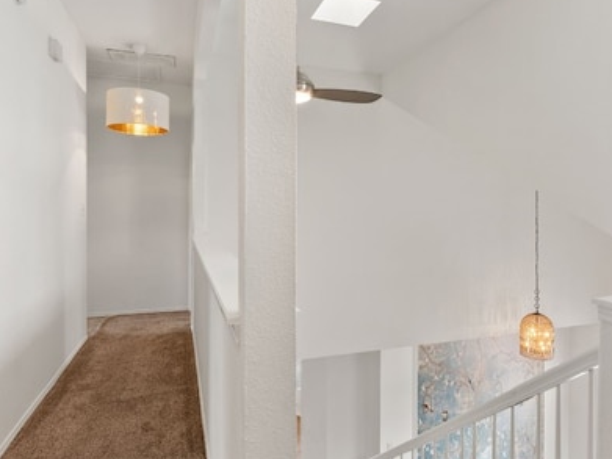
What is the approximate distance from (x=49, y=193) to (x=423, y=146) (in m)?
3.73

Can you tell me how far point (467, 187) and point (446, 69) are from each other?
2024mm

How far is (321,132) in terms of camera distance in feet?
15.9

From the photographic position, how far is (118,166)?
225 inches

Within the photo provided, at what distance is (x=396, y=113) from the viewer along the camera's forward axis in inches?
200

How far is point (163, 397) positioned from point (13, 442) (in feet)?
2.75

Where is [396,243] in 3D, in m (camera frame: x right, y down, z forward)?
(1.06, 0.16, 5.13)

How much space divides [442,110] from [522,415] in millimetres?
4449

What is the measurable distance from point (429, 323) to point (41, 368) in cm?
388

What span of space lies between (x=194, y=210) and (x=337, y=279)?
174cm

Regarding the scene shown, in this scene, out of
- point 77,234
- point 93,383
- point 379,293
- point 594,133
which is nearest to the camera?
point 594,133

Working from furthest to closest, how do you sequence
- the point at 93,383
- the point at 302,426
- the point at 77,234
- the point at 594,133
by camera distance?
the point at 302,426 > the point at 77,234 > the point at 93,383 > the point at 594,133

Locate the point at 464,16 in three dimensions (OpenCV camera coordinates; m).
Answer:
(1.21, -1.62, 3.39)

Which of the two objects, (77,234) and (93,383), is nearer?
(93,383)

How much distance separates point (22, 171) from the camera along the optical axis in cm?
277

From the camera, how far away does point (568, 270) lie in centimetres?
572

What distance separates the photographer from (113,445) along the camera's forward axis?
248 centimetres

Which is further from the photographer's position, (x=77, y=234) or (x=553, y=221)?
(x=553, y=221)

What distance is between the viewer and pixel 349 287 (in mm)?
4953

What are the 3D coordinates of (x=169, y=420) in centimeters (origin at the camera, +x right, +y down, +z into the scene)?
(-80, 114, 275)

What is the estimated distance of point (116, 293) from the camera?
5.72m

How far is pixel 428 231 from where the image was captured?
17.2ft

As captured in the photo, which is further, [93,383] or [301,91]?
[93,383]
